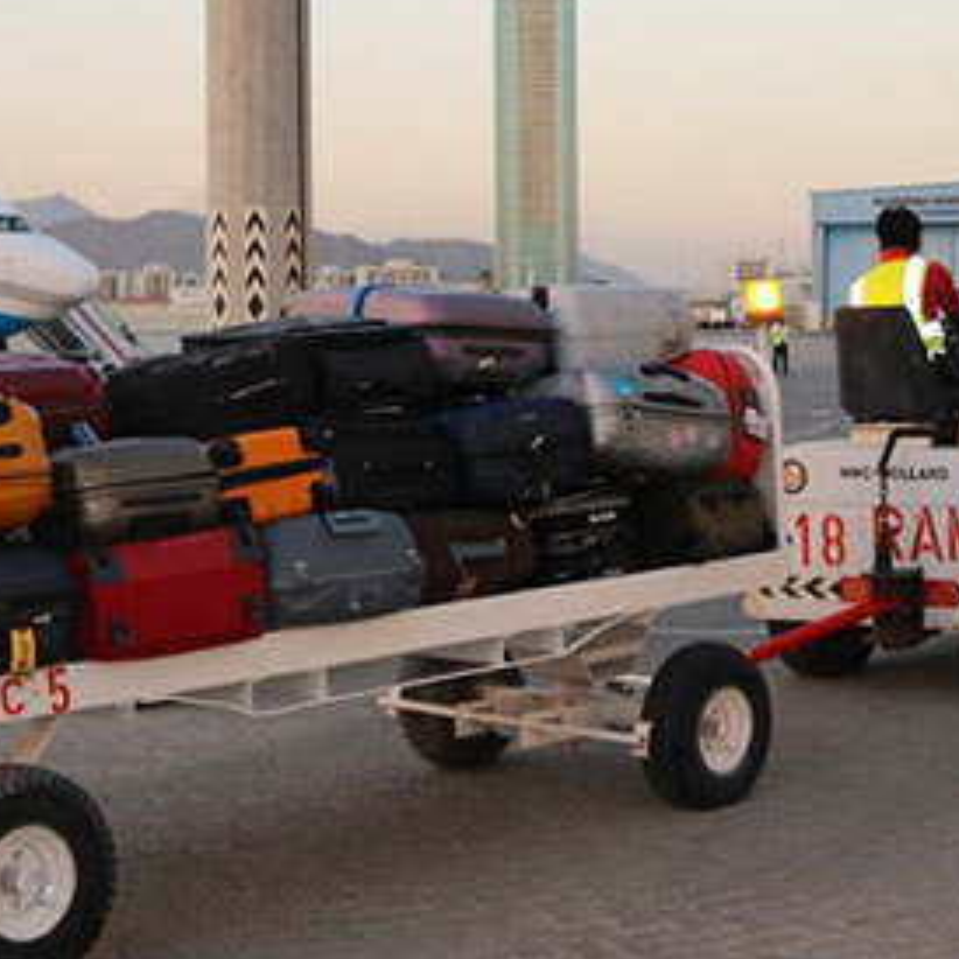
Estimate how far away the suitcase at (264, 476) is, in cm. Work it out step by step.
Edges: (219, 495), (329, 473)
Actual size ≈ 33.1 cm
Size in pixels = √((329 − 219)² + (495 − 473)²) = 112 px
Focal length ≈ 2190 px
Depth = focal length × actual size / size in pixels = 2190 × 33.1 / 112 = 647.2 cm
